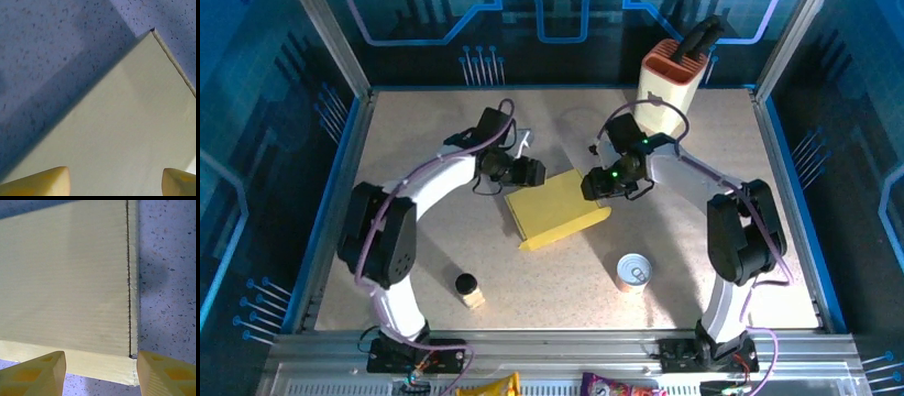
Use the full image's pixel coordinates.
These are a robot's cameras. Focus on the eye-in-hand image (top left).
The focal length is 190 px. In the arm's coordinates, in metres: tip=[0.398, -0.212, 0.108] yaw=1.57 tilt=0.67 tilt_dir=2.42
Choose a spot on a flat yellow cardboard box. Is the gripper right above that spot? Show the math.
Flat yellow cardboard box: at (128, 138)
Going straight down, the gripper lands at: (79, 152)
Gap right in the image ≈ 0.044 m
Gap up in the image ≈ 0.008 m
Image right, in the arm's axes = (cos(yaw), sin(yaw)) = (cos(1.57), sin(1.57)) = (0.001, 1.000)
Image up, in the arm's axes = (-sin(yaw), cos(yaw)) = (-1.000, 0.001)
Move = gap right · image right + gap up · image up = 0.044 · (0.001, 1.000) + 0.008 · (-1.000, 0.001) = (-0.008, 0.044) m
Goal = tip + move = (0.398, -0.212) + (-0.008, 0.044) = (0.390, -0.168) m
Distance to move = √((-0.008)² + 0.044²) = 0.045 m
Lined up (within 0.02 m)? 0.045 ≥ 0.02, so no
